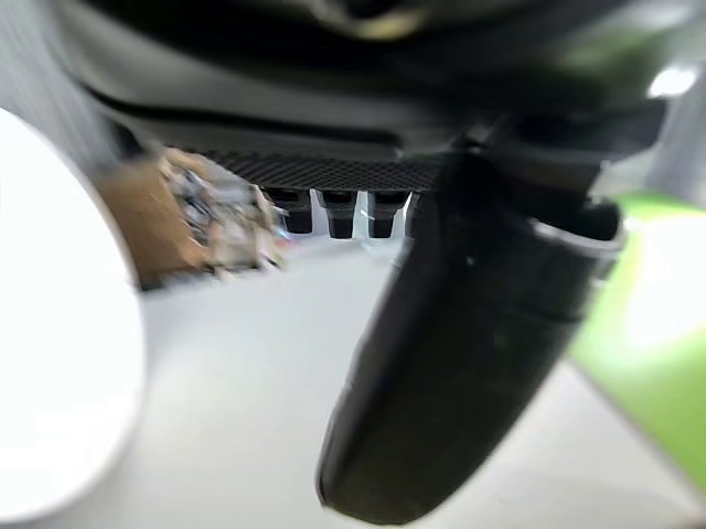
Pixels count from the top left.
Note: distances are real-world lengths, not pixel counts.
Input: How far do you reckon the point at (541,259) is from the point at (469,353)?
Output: The distance is about 2.2 centimeters.
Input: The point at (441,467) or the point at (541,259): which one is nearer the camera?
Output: The point at (541,259) is closest.
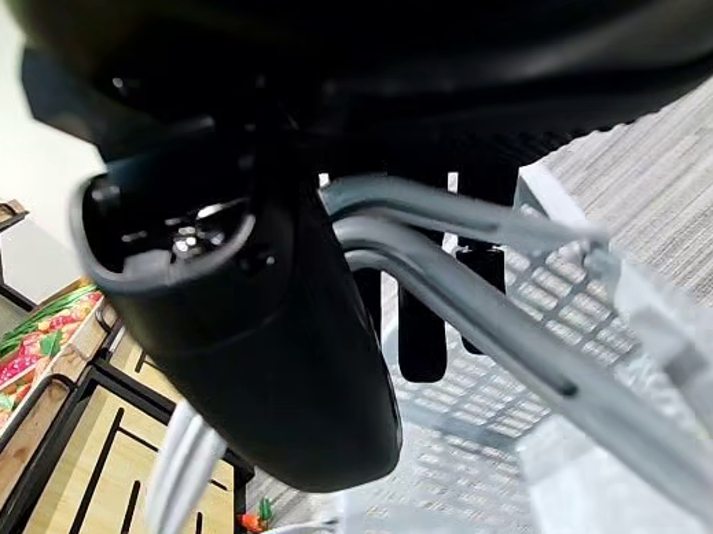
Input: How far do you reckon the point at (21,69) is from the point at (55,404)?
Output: The distance is about 109.4 centimeters.
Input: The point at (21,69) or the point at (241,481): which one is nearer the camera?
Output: The point at (21,69) is closest.
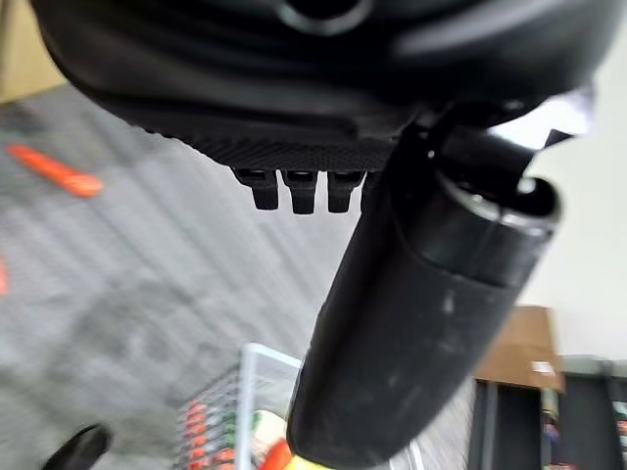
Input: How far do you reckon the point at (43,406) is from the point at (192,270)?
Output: The distance is about 38.0 centimeters.
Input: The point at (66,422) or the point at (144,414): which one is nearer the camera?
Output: The point at (66,422) is closest.
